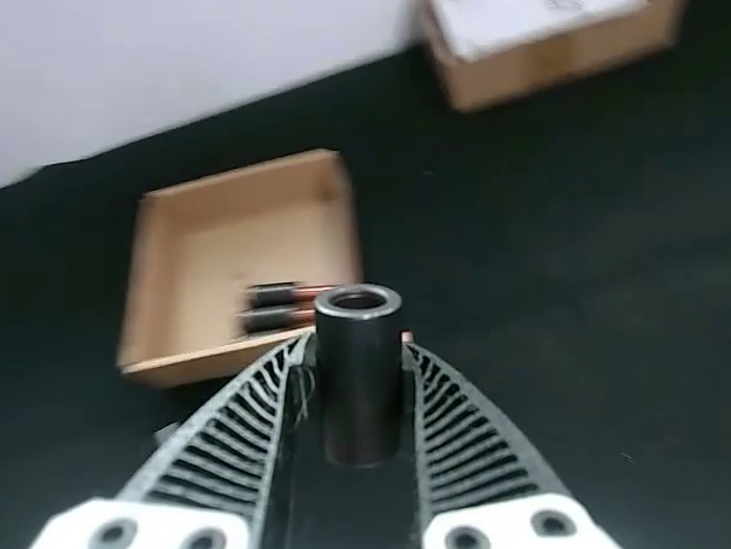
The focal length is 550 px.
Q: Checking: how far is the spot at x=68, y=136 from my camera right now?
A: Approximately 54.7 centimeters.
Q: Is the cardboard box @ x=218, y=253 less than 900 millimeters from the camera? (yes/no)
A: yes
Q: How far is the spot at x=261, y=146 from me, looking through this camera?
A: Estimated at 52.8 centimeters.
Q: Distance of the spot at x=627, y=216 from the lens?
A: Looks like 37.6 centimeters.
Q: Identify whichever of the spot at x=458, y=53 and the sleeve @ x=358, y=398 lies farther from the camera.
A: The spot at x=458, y=53.
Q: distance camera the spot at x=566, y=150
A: 42.0 centimeters or so.
